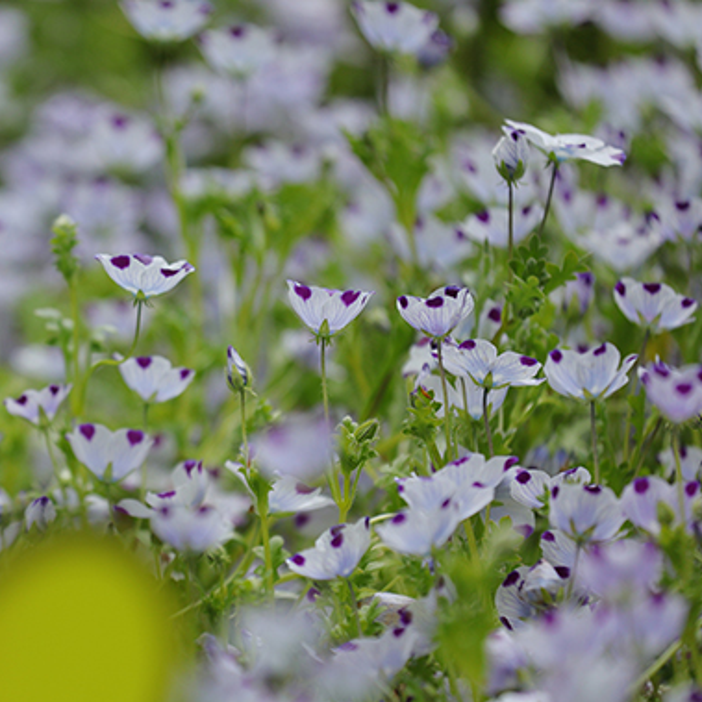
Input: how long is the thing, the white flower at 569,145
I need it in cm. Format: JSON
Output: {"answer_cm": 3.1}
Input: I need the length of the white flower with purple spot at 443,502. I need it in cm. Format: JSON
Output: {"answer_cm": 3.3}
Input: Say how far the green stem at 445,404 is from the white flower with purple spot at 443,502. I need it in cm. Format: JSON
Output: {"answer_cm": 4.2}
